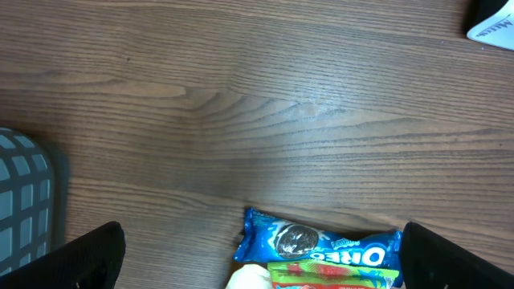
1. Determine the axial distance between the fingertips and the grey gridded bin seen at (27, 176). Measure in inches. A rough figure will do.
Around 5 inches forward.
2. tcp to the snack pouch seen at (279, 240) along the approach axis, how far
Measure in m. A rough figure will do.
0.14 metres.
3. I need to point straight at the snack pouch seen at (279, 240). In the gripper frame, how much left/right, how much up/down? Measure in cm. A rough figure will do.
The in-plane displacement from the gripper axis to the snack pouch seen at (279, 240) amounts to 2 centimetres to the right and 14 centimetres down.
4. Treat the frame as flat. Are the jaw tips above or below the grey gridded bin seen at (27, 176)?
The jaw tips appear below the grey gridded bin seen at (27, 176) in the frame.
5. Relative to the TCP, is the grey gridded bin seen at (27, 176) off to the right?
no
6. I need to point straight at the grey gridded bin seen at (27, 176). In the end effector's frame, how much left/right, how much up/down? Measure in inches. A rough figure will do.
Move 8 inches to the left and 2 inches down.
